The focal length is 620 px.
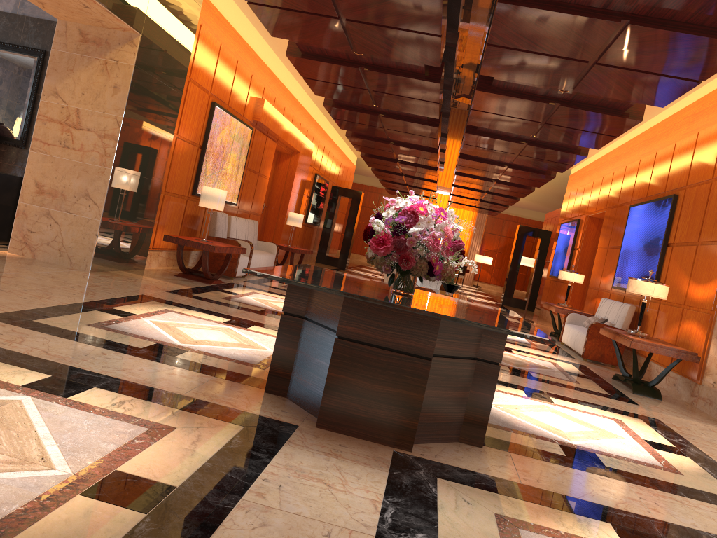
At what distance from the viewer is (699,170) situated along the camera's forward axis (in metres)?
8.12

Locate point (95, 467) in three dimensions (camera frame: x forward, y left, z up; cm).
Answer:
(226, 96, -81)

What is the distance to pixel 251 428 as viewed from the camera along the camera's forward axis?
3.04 meters

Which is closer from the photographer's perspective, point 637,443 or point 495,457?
point 495,457

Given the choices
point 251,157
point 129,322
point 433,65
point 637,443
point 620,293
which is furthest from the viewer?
point 251,157

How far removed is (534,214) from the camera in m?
30.2

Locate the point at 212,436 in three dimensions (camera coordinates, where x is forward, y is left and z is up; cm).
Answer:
(282, 66, -87)

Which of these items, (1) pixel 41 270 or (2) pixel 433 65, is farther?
(2) pixel 433 65

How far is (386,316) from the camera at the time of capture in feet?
10.6

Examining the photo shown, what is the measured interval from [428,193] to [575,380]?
17.1 metres

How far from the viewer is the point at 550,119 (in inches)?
350

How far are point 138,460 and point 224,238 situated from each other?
7.15 metres

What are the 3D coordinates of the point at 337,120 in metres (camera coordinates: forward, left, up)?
(12.67, 0.44, 2.52)

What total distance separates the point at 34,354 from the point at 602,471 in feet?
10.9

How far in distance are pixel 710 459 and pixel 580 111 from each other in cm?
492

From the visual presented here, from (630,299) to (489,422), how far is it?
256 inches

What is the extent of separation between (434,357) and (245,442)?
1103 mm

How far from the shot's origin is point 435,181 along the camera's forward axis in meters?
19.8

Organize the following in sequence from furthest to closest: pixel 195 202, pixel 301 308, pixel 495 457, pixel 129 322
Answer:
pixel 195 202 > pixel 129 322 > pixel 301 308 > pixel 495 457

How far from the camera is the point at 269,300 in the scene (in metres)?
7.94

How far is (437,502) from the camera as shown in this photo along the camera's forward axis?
2.64 m

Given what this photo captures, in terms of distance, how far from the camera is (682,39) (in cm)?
531

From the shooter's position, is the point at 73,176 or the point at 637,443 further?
the point at 73,176
